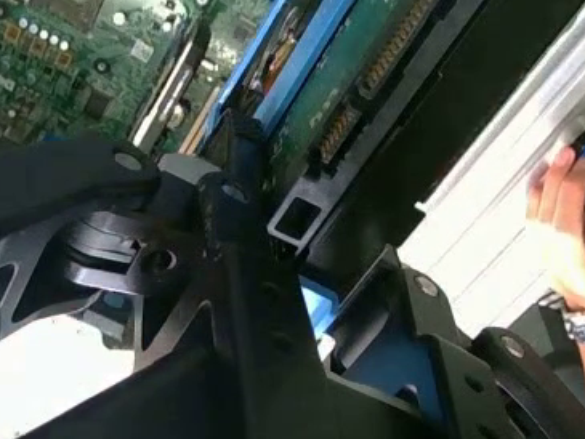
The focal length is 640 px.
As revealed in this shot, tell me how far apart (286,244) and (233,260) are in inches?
1.64

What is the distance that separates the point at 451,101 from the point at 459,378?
0.175ft

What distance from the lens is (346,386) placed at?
0.089m

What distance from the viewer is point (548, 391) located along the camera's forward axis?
0.111 metres

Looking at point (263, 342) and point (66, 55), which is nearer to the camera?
point (263, 342)

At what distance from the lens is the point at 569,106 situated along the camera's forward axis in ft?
1.567

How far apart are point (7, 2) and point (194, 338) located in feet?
1.287

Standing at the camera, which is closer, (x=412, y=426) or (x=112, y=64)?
(x=412, y=426)

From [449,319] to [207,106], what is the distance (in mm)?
339

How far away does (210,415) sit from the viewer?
0.074m

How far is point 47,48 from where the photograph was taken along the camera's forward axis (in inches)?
16.65

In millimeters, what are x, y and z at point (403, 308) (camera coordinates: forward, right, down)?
(117, 20, 16)

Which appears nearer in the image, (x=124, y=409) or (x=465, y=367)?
(x=124, y=409)

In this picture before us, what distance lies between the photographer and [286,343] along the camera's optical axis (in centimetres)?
8.2

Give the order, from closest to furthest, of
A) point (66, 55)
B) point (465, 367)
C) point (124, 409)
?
point (124, 409) < point (465, 367) < point (66, 55)

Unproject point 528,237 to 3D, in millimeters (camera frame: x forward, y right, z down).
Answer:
(539, 195, 15)

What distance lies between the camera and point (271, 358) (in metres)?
0.078

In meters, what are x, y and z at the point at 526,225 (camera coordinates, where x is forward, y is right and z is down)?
(0.506, 0.182, 0.004)

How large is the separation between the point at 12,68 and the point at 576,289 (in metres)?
0.448

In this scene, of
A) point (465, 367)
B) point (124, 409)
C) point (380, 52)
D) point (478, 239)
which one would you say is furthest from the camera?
point (478, 239)

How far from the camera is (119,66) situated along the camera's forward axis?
43.2cm

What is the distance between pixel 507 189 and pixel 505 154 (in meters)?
0.032

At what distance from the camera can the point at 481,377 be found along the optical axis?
9.8 centimetres
